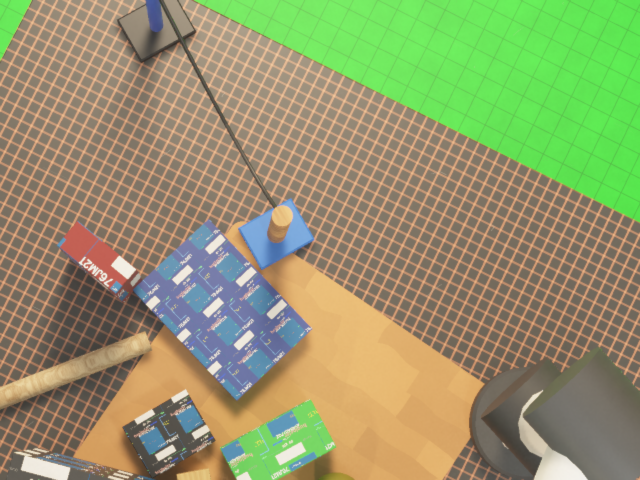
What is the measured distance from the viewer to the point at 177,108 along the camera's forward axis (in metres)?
2.388

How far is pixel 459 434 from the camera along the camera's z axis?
2369 millimetres

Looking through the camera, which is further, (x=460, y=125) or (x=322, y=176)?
(x=460, y=125)

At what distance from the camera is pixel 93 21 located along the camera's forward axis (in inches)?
94.18

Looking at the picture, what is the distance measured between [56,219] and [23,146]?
3.88 inches

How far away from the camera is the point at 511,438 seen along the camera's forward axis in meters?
2.176

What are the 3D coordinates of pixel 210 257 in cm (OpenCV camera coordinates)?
(-13.2, 2.1, 234.1)

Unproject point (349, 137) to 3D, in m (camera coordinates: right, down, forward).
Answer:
(0.036, -0.126, 2.396)

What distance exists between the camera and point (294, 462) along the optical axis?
2272mm

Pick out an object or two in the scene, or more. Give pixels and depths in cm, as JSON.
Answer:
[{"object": "box", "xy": [279, 445], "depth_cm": 227.2}]

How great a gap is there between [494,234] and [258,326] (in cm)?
31.5

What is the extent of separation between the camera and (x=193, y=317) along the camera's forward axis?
2.333 meters

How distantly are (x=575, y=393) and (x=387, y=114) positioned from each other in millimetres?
637

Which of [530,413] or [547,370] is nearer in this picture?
[530,413]

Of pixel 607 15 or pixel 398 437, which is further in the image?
pixel 607 15

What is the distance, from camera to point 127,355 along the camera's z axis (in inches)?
91.85

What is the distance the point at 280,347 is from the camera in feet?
7.663

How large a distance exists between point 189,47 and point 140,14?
72 millimetres
